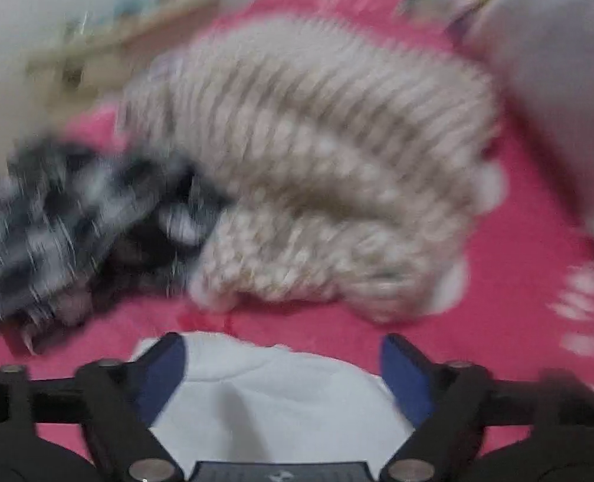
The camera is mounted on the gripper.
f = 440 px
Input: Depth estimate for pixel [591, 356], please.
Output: 19.2 cm
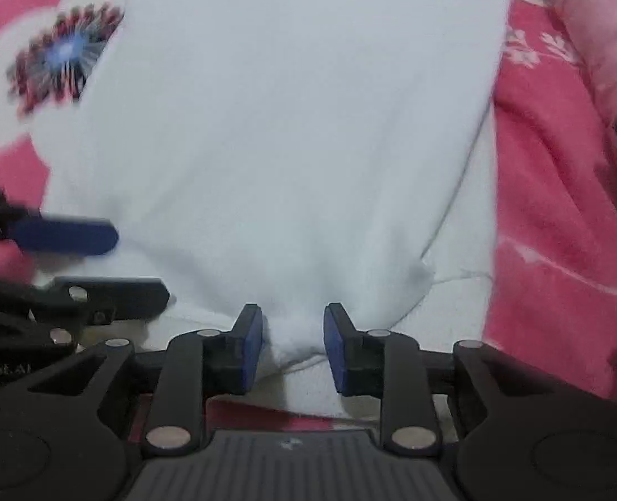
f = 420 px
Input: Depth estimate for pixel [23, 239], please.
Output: 14.8 cm
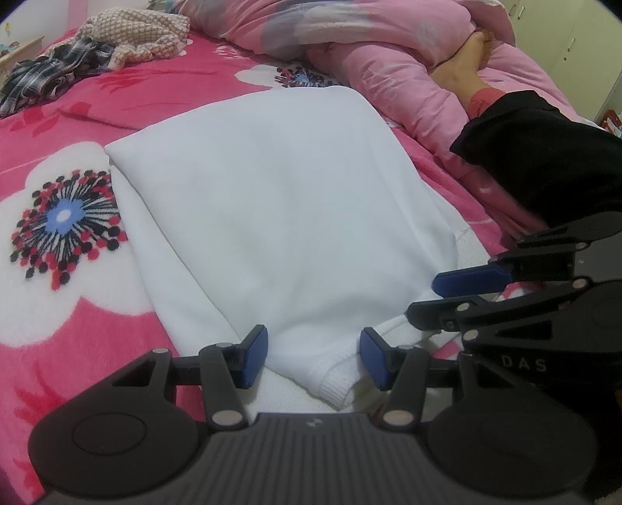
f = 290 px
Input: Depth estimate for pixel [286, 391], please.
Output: 13.9 cm
